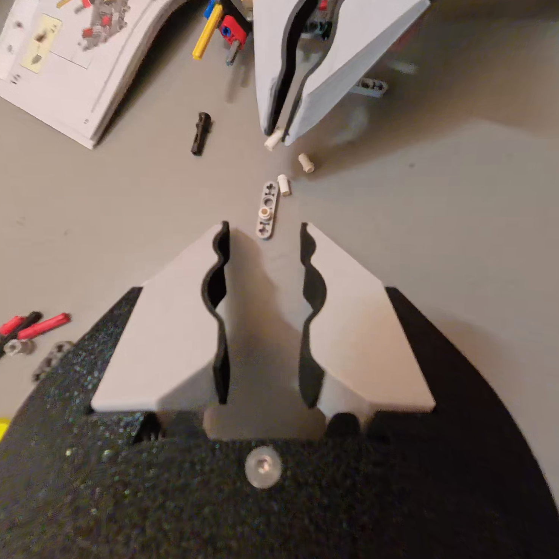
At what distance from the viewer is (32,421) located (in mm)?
60

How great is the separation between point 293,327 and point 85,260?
0.381 ft

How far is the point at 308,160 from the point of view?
0.16 m

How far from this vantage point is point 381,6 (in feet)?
0.30

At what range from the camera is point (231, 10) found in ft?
0.51

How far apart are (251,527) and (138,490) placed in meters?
0.02

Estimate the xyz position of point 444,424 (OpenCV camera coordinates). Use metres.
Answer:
(0.032, 0.028, 0.064)

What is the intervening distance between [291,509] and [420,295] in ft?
0.39

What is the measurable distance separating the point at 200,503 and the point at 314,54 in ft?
0.70

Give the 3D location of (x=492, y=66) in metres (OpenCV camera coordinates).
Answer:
(0.117, -0.119, 0.165)

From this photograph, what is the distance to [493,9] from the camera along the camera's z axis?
0.17 m

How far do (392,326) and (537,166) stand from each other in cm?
13.9

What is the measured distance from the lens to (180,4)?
6.61 inches

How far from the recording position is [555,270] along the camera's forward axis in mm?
144

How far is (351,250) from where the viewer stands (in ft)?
0.50

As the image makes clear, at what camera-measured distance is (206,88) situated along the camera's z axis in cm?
17.3

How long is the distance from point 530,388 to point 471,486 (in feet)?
0.36

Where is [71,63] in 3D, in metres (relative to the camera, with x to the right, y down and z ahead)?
(-0.125, -0.130, 0.167)
